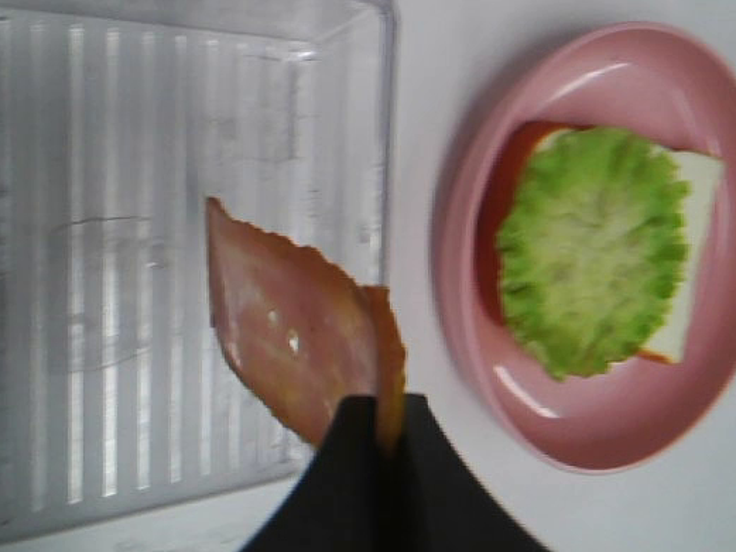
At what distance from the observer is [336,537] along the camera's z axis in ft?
0.250

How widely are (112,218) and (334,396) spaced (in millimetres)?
131

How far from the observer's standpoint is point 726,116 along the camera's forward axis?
0.358 meters

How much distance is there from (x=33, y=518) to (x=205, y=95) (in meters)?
0.158

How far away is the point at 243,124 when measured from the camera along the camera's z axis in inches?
10.27

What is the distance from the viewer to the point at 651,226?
1.093 feet

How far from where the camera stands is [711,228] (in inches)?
15.09

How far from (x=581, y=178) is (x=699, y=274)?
0.124 m

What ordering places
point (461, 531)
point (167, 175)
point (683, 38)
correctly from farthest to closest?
point (683, 38), point (167, 175), point (461, 531)

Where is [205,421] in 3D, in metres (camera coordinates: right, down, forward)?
(-0.062, 0.055, 0.267)

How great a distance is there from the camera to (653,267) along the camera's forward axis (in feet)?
1.107

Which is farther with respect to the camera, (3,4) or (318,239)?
(318,239)

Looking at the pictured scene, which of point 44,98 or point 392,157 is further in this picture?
point 392,157

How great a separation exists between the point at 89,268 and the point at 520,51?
209 mm

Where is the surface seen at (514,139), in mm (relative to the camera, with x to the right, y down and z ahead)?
(66, -62, 312)

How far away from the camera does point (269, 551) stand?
0.074 m

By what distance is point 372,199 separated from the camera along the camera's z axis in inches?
11.49

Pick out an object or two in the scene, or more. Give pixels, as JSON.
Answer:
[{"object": "strip", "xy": [297, 326]}]
